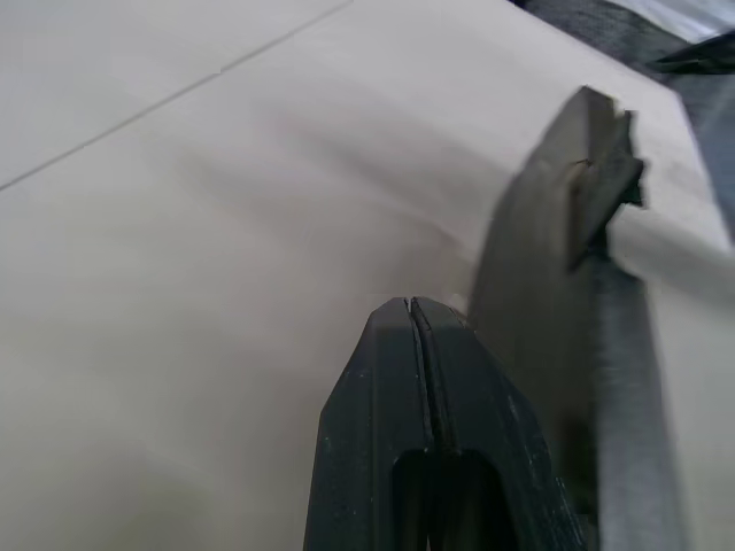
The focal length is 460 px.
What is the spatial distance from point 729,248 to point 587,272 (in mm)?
348

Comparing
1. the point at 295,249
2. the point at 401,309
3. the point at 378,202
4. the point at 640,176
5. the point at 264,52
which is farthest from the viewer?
the point at 264,52

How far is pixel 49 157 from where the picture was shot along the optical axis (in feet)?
0.603

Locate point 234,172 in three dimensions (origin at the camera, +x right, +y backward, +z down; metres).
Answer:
(-0.062, -0.213, -0.050)

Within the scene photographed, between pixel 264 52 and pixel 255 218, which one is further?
pixel 264 52

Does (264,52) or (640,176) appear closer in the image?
(640,176)

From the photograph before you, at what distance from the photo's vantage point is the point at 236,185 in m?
0.208

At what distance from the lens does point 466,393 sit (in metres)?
0.063

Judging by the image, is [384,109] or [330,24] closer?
[384,109]

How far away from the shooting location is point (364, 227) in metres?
0.218

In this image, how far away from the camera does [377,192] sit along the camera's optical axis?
0.239m

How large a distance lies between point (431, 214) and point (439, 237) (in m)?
0.017

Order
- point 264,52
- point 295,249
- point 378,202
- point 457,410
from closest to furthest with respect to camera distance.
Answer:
point 457,410
point 295,249
point 378,202
point 264,52

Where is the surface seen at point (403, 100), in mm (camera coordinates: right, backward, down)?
(26, -319, -126)

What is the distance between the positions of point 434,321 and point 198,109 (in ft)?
0.689

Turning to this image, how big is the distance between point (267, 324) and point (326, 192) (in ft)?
0.281

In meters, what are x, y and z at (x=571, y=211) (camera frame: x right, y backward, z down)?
(0.061, -0.135, -0.020)

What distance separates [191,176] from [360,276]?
0.289 ft

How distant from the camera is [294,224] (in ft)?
0.670

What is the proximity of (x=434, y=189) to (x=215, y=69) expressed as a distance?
0.147 meters

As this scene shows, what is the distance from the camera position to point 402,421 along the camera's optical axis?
60 millimetres

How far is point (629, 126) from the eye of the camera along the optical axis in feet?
0.457

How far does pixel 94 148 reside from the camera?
19.5 centimetres
